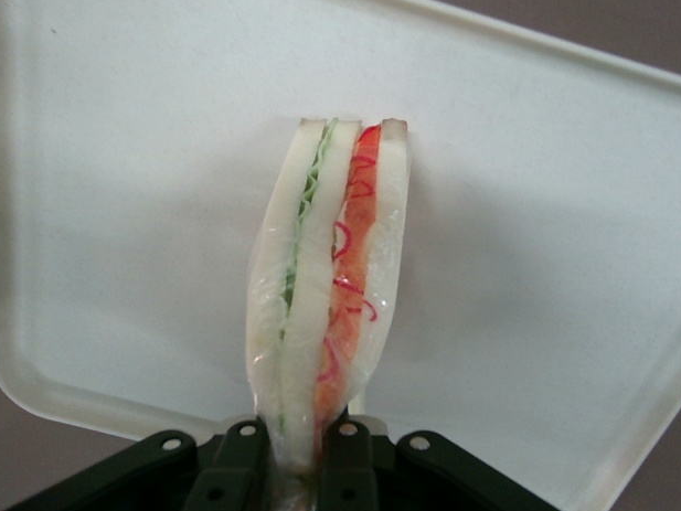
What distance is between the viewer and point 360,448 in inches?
4.25

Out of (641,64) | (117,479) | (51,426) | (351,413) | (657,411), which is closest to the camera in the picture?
(117,479)

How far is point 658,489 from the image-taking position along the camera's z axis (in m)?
0.257

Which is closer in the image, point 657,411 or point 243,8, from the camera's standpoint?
point 243,8

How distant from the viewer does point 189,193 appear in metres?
0.214

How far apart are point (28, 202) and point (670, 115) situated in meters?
0.310

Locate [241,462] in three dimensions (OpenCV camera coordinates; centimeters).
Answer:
(-2.4, 5.0, 10.3)

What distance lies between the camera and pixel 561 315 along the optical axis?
0.729ft

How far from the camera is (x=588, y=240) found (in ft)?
0.682

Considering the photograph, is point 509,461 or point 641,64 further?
point 509,461

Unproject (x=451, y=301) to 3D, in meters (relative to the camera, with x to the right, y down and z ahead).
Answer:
(0.058, 0.024, 0.224)

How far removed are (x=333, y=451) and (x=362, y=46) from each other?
0.530 feet

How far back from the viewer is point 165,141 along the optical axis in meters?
0.206

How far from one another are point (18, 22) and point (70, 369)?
18.4 centimetres

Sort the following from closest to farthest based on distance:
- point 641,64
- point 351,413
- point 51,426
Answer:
point 351,413 < point 641,64 < point 51,426

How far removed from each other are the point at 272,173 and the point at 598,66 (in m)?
0.152

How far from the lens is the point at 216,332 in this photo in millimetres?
240

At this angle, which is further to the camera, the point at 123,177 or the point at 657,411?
the point at 657,411

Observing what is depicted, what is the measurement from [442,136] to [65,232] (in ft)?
0.650

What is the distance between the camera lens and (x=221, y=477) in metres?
0.091

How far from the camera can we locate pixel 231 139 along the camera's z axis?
20.3cm

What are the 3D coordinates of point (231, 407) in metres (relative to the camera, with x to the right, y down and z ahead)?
(-0.066, 0.092, 0.257)
